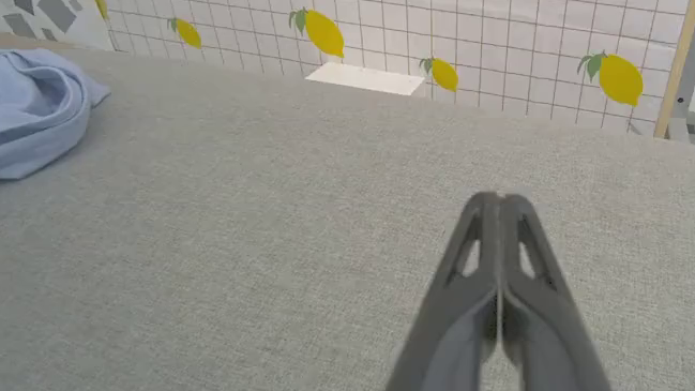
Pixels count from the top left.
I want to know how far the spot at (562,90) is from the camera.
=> Approx. 89.2 centimeters.
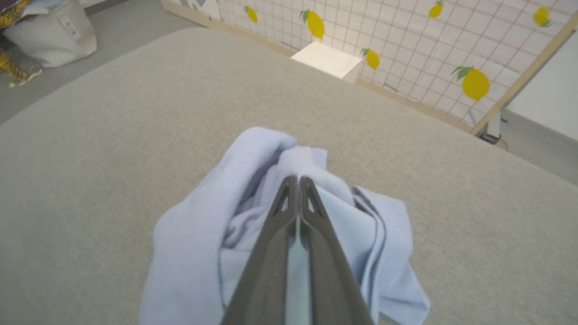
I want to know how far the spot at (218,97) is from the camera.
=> Approx. 33.4 centimeters.
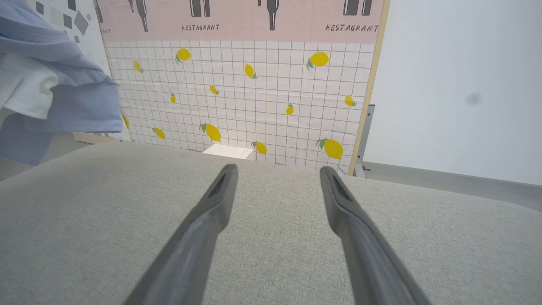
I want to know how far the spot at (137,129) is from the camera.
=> Approx. 116.9 centimeters.
